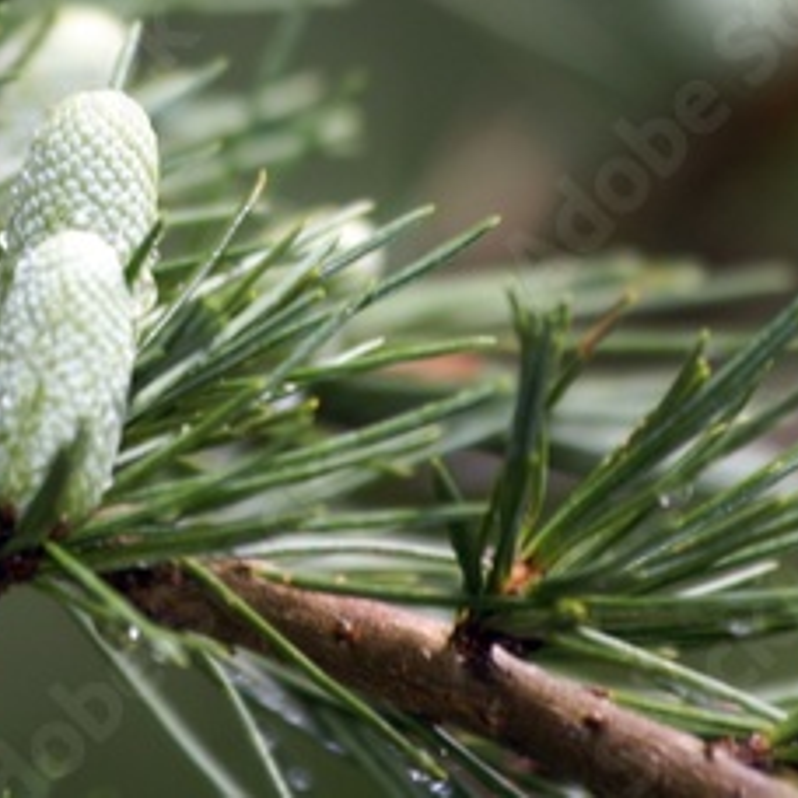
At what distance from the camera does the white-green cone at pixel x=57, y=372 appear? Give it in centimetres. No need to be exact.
25cm

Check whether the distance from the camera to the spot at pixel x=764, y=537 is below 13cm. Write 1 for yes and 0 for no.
0

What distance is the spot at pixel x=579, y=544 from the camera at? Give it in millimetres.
259mm

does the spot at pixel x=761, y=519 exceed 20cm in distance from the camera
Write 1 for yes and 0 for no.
1

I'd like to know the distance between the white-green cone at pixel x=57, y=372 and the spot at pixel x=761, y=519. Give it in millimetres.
55mm

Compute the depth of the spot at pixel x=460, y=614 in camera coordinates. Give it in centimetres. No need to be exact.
26cm

